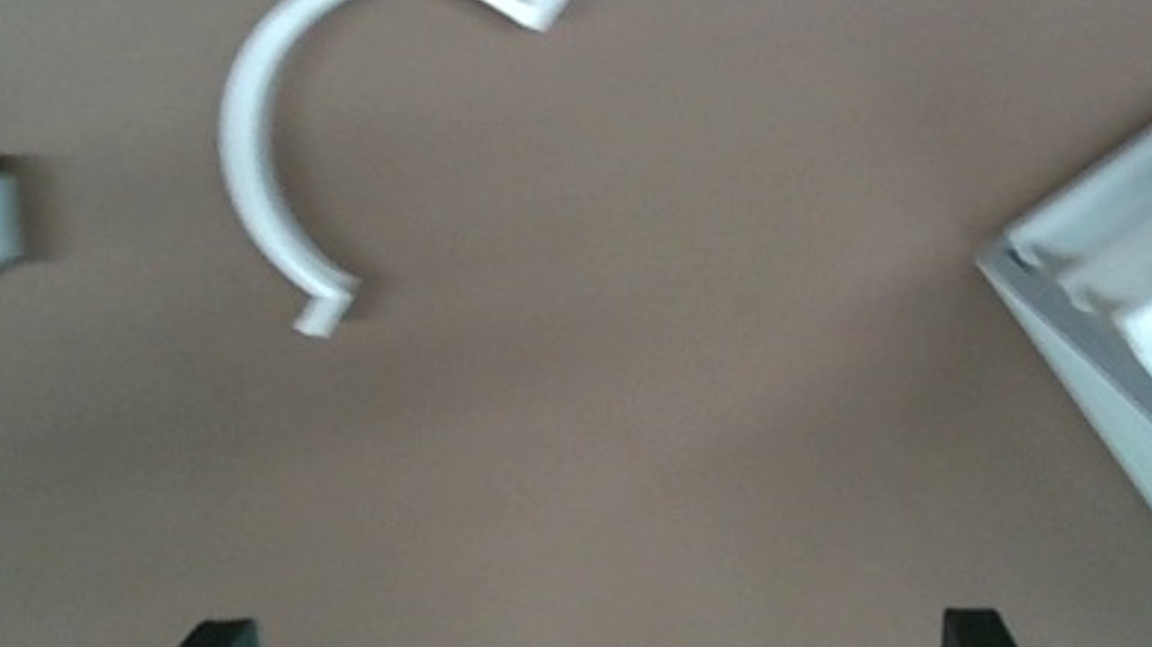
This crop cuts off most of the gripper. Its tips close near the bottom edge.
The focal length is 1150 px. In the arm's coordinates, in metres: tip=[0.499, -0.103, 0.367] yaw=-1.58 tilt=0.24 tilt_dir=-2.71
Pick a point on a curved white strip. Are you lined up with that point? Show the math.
Curved white strip: at (244, 138)
Spot straight below the gripper: (570, 96)
Error right in the image ≈ -0.142 m
Error up in the image ≈ -0.009 m
Image right, in the arm's axes = (cos(yaw), sin(yaw)) = (cos(-1.58), sin(-1.58)) = (-0.009, -1.000)
Image up, in the arm's axes = (-sin(yaw), cos(yaw)) = (1.000, -0.009)
Move = error right * image right + error up * image up = -0.142 * (-0.009, -1.000) + (-0.009) * (1.000, -0.009) = (-0.008, 0.142) m
Goal = tip + move = (0.499, -0.103) + (-0.008, 0.142) = (0.491, 0.039) m
Length of the move = sqrt((-0.008)^2 + 0.142^2) = 0.142 m
Lined up (within 0.02 m)? 0.142 >= 0.02, so no
